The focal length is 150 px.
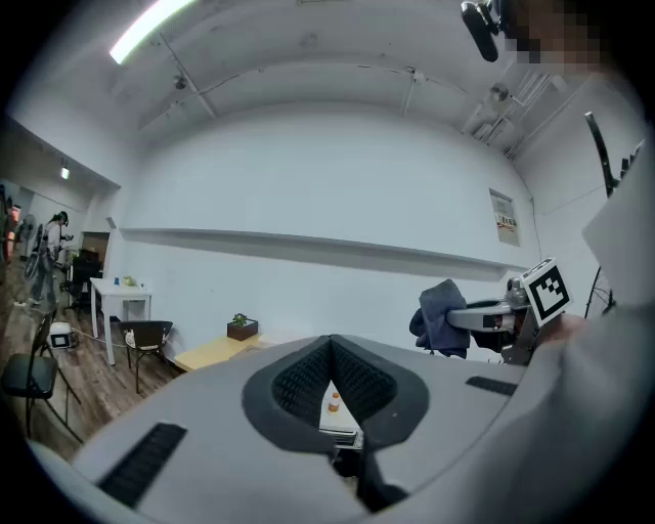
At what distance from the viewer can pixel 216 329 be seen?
1.079 m

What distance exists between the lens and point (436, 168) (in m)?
1.014

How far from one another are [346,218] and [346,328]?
0.754 m

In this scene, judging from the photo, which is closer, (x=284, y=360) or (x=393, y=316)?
(x=284, y=360)

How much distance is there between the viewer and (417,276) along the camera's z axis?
105.8 centimetres

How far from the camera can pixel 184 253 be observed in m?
1.180

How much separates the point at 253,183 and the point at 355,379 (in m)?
1.344

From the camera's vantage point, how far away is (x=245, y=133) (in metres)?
1.171

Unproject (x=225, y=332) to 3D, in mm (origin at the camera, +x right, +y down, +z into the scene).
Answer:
(-840, 575, 1073)

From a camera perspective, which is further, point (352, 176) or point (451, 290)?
point (352, 176)

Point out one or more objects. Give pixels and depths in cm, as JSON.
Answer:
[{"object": "cloth", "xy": [441, 314], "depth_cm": 22.4}]

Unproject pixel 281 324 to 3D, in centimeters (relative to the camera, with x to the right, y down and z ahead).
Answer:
(-33.8, 46.1, 106.5)

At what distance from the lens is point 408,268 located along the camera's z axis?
1.068 m

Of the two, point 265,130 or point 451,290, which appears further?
point 265,130

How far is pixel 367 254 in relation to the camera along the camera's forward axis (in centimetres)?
109.3

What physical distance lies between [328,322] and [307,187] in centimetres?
97.2

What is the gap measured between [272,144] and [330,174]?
0.635 metres

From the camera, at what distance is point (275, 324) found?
3.500 feet
